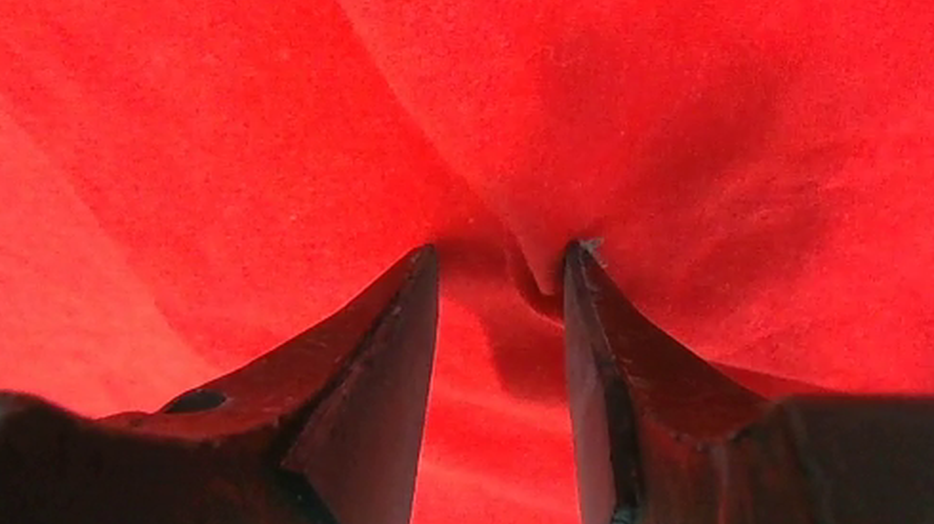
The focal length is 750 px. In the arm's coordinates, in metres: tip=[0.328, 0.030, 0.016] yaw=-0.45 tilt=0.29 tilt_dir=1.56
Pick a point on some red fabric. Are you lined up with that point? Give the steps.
Red fabric: at (283, 2)
Going straight down, the gripper lands at: (498, 259)
Gap right in the picture ≈ -0.036 m
Gap up in the picture ≈ 0.053 m
Picture right, in the arm's axes = (cos(yaw), sin(yaw)) = (cos(-0.45), sin(-0.45)) = (0.900, -0.435)
Picture up, in the arm's axes = (-sin(yaw), cos(yaw)) = (0.435, 0.900)
Move = gap right · picture right + gap up · picture up = -0.036 · (0.900, -0.435) + 0.053 · (0.435, 0.900) = (-0.009, 0.063) m
Target = tip + move = (0.328, 0.030) + (-0.009, 0.063) = (0.319, 0.093) m
Length of the move = √((-0.009)² + 0.063²) = 0.064 m
Lined up (within 0.02 m)? 0.064 ≥ 0.02, so no
